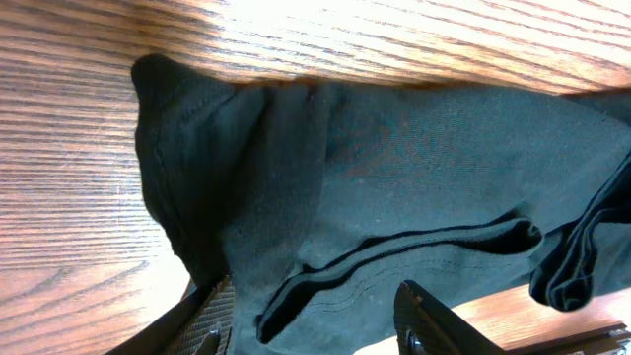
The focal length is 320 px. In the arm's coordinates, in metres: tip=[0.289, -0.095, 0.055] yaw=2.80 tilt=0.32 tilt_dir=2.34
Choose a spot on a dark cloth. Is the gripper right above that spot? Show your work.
Dark cloth: pixel (340, 188)
Spot straight below the gripper: (288, 216)
Error right in the image ≈ 0.024 m
Error up in the image ≈ 0.001 m
Image right, in the arm's axes = (cos(yaw), sin(yaw)) = (cos(2.80), sin(2.80)) = (-0.942, 0.335)
Image up, in the arm's axes = (-sin(yaw), cos(yaw)) = (-0.335, -0.942)
Move = error right · image right + error up · image up = 0.024 · (-0.942, 0.335) + 0.001 · (-0.335, -0.942) = (-0.023, 0.007) m
Target = tip + move = (0.289, -0.095) + (-0.023, 0.007) = (0.266, -0.088) m
Length of the move = √((-0.023)² + 0.007²) = 0.024 m
Lined up (within 0.02 m)? 0.024 ≥ 0.02, so no
